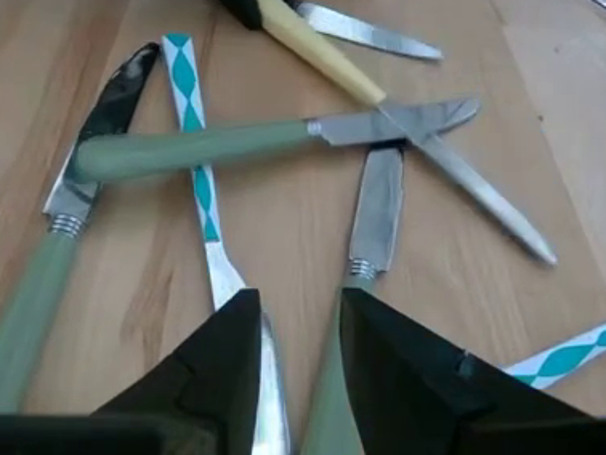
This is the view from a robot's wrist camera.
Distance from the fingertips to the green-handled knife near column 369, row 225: 4 inches.
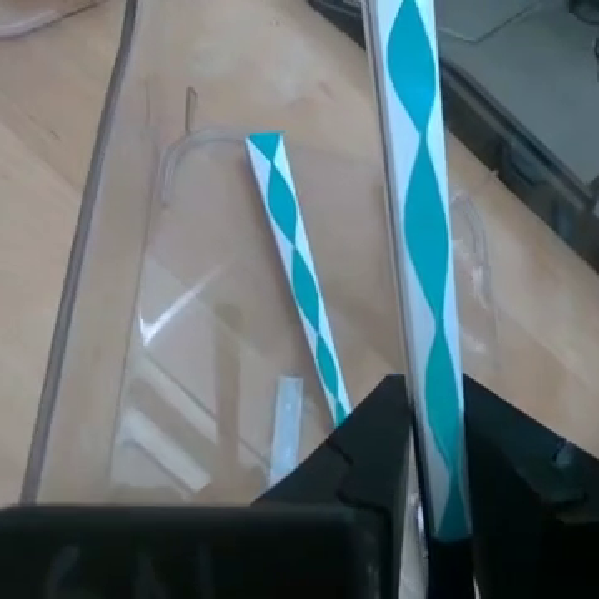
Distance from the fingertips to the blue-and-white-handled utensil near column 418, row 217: 2 inches.
